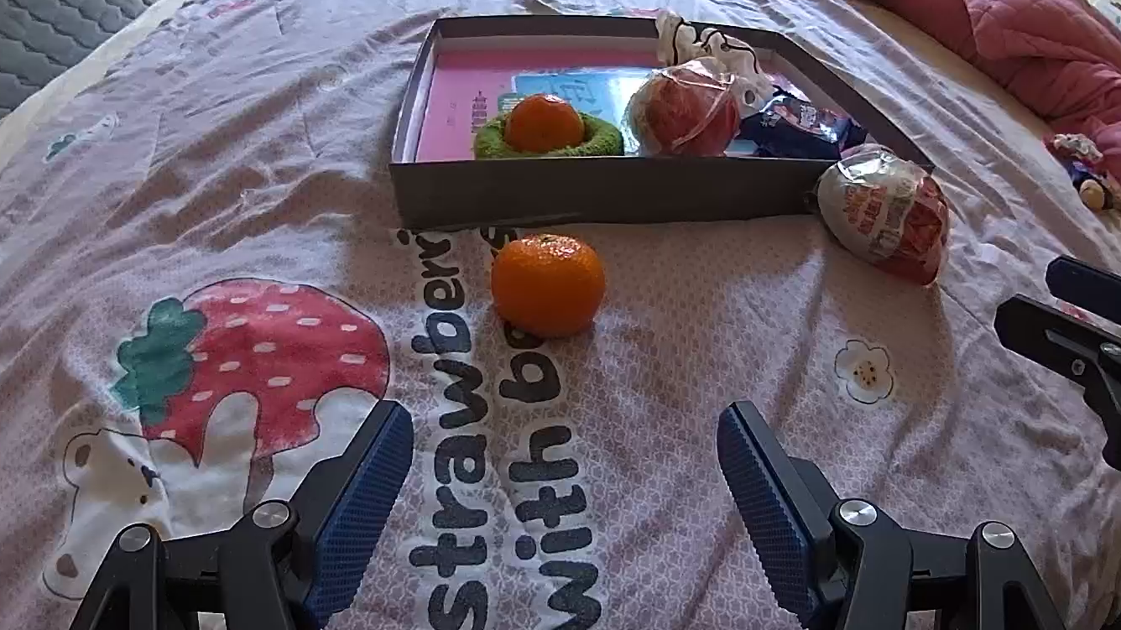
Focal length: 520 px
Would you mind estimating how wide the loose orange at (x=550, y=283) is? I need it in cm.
It measures about 4.1 cm.

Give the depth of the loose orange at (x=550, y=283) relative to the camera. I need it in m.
0.176 m.

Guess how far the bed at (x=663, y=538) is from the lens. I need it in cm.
14.1 cm.

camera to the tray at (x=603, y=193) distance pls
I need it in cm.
Around 23.3 cm.

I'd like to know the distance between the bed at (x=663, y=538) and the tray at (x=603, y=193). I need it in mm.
They're about 149 mm apart.

